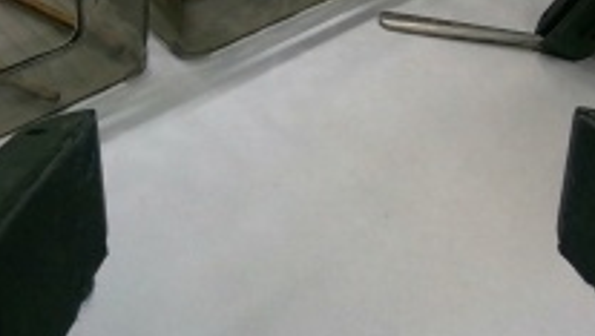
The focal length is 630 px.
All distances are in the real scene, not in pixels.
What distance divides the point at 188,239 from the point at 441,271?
89mm

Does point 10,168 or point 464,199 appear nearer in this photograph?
point 10,168

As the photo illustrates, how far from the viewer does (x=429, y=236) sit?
233 mm

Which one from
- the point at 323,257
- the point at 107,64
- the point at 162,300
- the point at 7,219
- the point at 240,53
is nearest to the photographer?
the point at 7,219

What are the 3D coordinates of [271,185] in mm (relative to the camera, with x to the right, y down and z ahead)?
(-10, 6, 237)

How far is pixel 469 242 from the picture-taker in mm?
235

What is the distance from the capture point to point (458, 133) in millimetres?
274

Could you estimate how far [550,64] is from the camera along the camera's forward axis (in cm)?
32.0

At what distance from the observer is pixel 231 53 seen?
0.284 m

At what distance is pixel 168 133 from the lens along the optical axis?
245 mm

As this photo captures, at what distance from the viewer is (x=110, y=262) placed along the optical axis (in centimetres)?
20.4

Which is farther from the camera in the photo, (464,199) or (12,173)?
(464,199)

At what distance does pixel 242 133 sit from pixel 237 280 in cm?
6.7

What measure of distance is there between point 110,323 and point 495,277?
0.131 m

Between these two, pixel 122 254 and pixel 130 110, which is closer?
pixel 122 254

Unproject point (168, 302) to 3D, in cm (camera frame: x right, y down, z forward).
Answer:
(-4.0, 4.2, 19.9)

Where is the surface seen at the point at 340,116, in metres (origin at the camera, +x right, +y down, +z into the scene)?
(0.018, -0.023, 0.269)

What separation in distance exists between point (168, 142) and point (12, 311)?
0.174 m

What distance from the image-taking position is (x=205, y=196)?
0.228 m

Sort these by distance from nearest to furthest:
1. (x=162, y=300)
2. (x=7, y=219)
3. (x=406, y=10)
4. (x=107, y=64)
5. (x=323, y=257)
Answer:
1. (x=7, y=219)
2. (x=162, y=300)
3. (x=323, y=257)
4. (x=107, y=64)
5. (x=406, y=10)

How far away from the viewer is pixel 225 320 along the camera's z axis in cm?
19.8

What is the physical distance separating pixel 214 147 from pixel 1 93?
0.259 feet

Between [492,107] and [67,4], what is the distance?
0.666 ft
